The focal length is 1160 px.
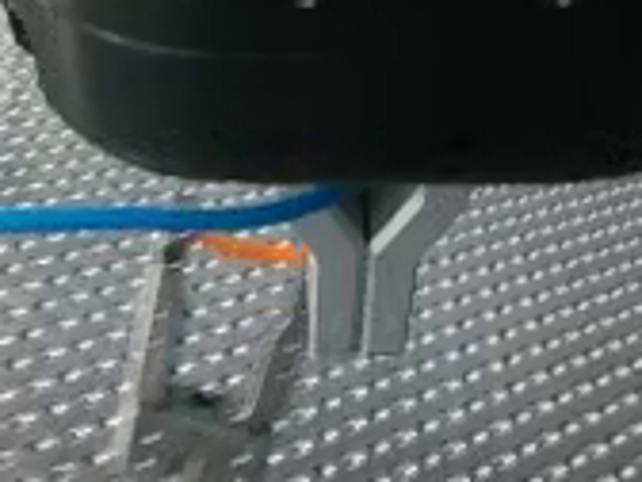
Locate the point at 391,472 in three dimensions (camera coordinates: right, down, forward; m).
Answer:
(0.026, 0.085, 0.428)

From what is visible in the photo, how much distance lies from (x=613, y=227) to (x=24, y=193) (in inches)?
12.75

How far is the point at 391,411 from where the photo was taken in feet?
1.508

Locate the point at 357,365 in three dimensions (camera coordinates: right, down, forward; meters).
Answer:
(0.015, 0.052, 0.483)

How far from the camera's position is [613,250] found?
633 millimetres

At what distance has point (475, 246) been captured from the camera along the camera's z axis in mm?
598

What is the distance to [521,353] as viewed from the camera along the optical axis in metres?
0.520

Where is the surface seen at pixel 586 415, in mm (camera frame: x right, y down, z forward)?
(111, 73, 494)

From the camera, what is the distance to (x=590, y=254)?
621 mm

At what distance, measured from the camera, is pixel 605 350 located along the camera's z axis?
0.542 meters

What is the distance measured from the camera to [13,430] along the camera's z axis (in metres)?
0.398

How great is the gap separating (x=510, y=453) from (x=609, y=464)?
4.2 cm

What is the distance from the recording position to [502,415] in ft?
1.563

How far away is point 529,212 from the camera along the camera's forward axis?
649mm
